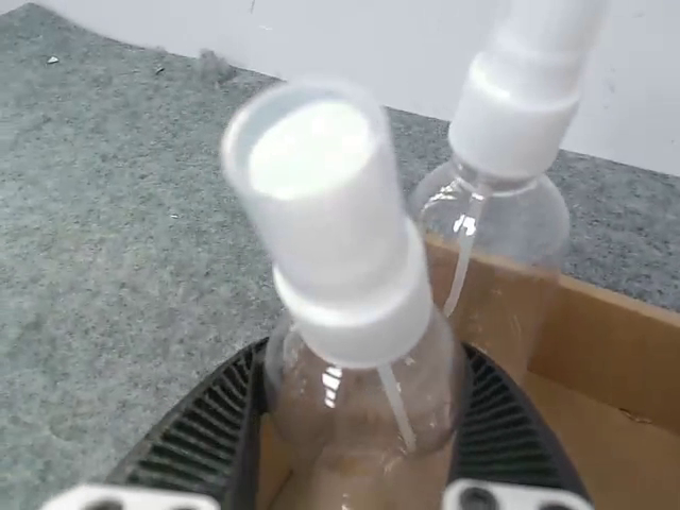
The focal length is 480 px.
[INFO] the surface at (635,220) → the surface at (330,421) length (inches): 9
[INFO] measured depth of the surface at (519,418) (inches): 4
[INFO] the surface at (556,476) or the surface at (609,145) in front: surface at (556,476)
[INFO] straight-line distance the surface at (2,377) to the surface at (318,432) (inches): 7
